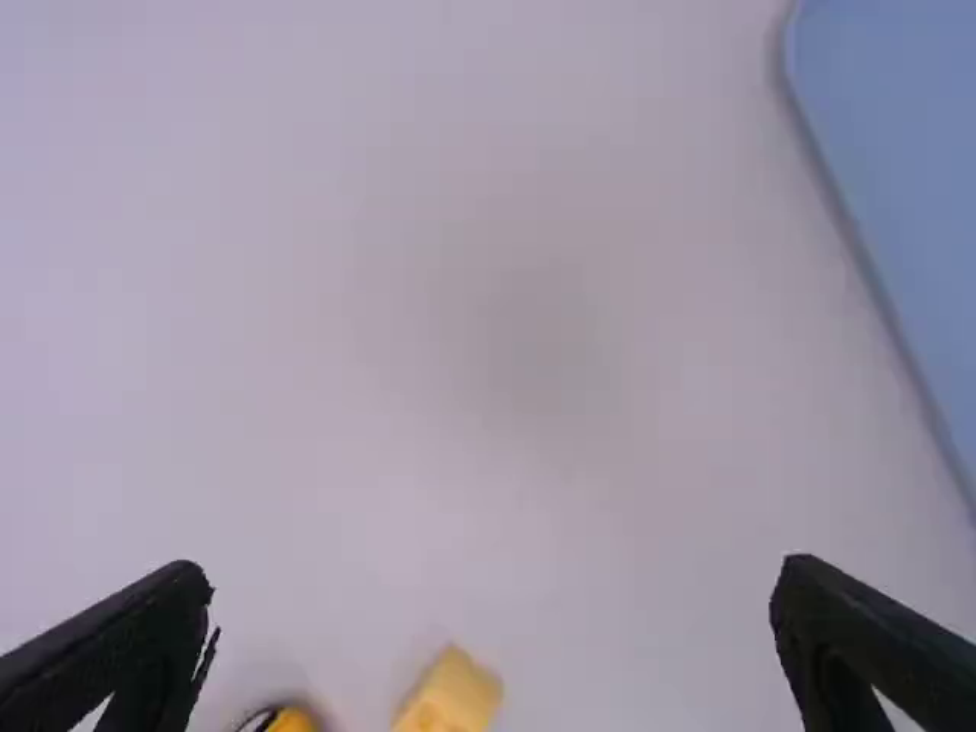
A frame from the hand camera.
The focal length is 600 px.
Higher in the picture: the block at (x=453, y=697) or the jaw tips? The jaw tips
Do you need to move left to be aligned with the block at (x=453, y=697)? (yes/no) Yes
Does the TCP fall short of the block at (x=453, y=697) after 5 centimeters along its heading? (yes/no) Yes
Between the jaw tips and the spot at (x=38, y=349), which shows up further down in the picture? The jaw tips
